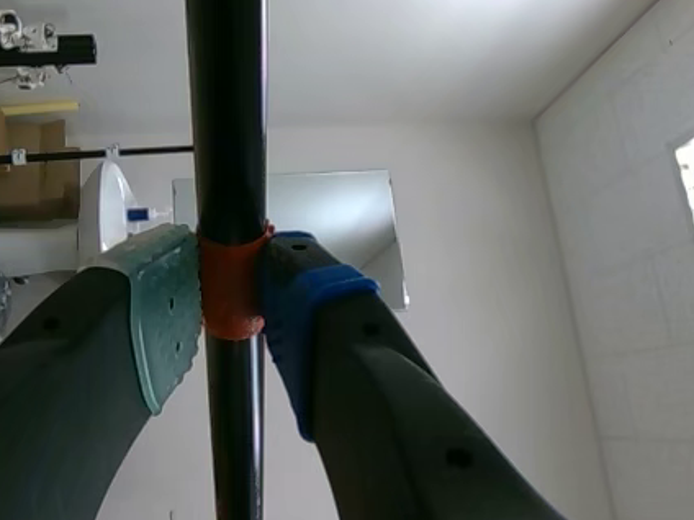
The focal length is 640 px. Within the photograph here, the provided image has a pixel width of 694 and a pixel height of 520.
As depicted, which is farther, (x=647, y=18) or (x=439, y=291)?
(x=439, y=291)

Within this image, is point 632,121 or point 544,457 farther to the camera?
point 544,457

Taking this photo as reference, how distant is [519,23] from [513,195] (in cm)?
88.5

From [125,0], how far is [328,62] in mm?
759

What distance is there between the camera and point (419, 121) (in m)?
2.850

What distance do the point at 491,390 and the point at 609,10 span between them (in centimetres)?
147.5

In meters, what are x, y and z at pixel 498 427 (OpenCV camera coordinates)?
(0.597, 0.668, 2.642)

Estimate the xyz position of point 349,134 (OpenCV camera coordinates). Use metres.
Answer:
(0.006, -0.550, 2.809)

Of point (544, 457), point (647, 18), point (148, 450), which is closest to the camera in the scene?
point (647, 18)

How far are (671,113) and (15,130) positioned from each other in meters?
2.280

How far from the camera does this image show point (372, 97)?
2.563 m

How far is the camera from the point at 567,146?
2.733 metres

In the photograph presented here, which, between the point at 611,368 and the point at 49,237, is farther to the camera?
the point at 611,368

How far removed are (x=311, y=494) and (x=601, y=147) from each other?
1.716 meters

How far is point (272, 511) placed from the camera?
7.961ft

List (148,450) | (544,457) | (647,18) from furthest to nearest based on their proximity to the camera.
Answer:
(544,457) → (148,450) → (647,18)

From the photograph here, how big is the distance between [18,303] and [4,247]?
344 millimetres

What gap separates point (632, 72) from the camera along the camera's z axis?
7.482ft

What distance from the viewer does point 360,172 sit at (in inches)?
109.66

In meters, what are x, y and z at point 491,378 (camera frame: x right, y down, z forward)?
(0.581, 0.480, 2.680)

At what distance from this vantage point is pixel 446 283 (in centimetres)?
274.2

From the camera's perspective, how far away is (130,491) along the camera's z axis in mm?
2364

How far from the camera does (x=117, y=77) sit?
2.156 m
